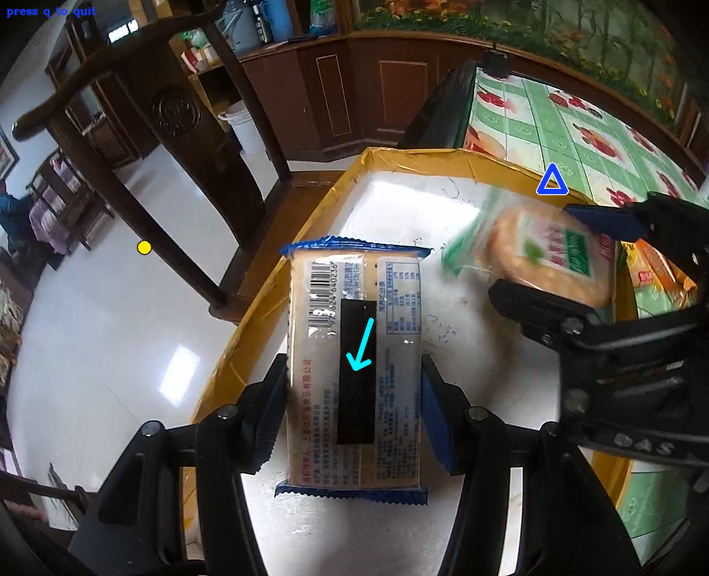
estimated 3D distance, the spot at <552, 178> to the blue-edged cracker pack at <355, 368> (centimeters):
27.1
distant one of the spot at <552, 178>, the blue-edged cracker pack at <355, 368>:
spot at <552, 178>
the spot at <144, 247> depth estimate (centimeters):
138.2
